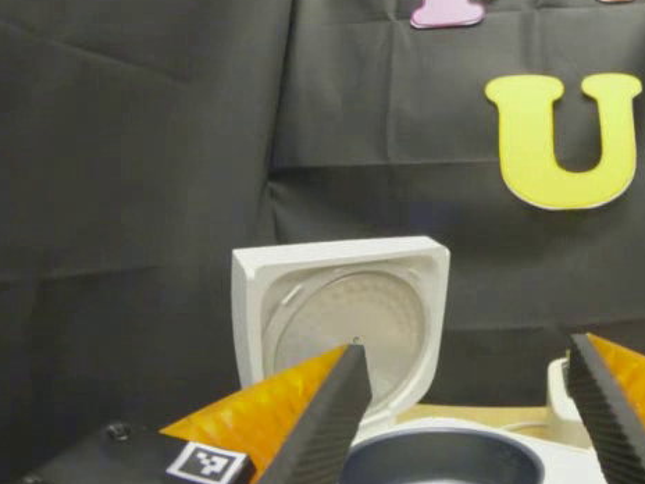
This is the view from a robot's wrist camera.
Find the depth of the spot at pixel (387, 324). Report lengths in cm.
roughly 49.6 centimeters

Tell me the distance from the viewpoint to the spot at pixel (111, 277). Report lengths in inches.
roughly 29.4 inches

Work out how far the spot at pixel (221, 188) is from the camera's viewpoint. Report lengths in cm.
roughly 98.2 centimeters

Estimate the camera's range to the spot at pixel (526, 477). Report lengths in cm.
roughly 40.8 centimeters

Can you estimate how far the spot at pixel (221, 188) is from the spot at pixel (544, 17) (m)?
roughly 0.863 meters

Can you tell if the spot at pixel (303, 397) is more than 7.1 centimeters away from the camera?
yep

